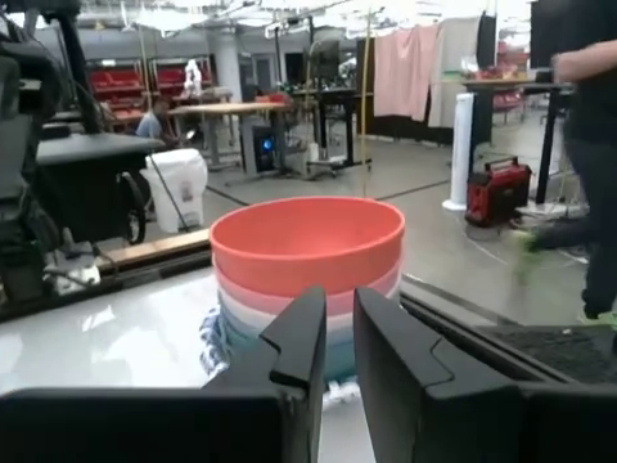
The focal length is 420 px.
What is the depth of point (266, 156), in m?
3.96
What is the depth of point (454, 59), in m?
4.22
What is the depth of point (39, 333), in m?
0.49
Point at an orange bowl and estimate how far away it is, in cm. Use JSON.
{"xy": [296, 243], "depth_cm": 41.8}
